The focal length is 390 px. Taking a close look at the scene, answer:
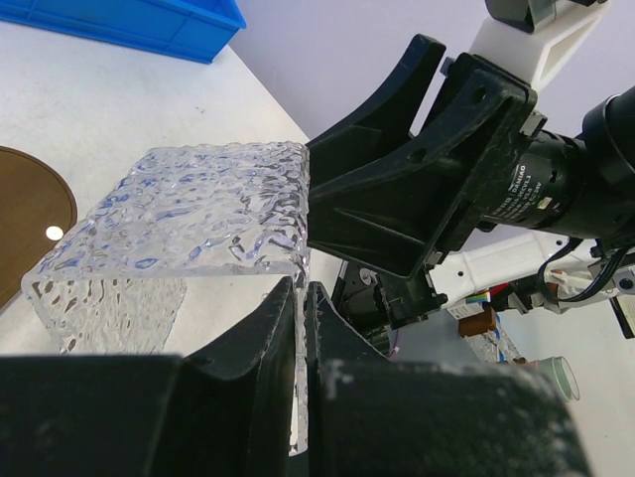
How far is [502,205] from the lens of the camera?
0.201 meters

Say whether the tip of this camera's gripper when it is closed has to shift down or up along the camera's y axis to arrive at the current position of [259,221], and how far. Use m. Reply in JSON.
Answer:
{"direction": "up", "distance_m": 0.025}

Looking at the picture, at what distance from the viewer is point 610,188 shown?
0.676ft

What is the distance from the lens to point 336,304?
1.930 ft

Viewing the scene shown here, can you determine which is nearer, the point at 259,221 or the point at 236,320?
the point at 259,221

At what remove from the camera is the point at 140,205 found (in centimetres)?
14.5

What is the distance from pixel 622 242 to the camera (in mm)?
240

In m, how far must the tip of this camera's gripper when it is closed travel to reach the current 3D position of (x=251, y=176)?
0.053

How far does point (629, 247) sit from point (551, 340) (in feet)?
7.903

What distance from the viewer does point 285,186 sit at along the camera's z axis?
0.159m

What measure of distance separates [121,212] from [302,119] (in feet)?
2.112

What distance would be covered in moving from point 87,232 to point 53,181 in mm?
248

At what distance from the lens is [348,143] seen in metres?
0.217

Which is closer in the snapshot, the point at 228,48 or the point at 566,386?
the point at 228,48

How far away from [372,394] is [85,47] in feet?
1.767

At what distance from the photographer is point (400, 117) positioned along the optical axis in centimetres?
21.4

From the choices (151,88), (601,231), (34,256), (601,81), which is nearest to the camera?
(601,231)

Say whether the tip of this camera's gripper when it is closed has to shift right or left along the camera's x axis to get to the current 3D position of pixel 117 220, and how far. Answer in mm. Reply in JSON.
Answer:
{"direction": "left", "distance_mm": 65}

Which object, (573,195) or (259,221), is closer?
(259,221)

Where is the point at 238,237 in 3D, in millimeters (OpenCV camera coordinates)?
(-25, -2, 127)

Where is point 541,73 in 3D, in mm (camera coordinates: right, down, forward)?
(97, -73, 166)

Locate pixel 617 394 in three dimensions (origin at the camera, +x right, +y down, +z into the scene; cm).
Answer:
(156.8, 78.2, 200.1)

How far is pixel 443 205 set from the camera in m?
0.179

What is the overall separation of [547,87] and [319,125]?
1.234ft

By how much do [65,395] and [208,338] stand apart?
398 millimetres

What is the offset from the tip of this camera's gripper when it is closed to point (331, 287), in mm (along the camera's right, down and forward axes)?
(30, 52, 453)

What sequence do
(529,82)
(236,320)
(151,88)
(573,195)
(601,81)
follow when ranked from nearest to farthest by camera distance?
(529,82)
(573,195)
(236,320)
(151,88)
(601,81)
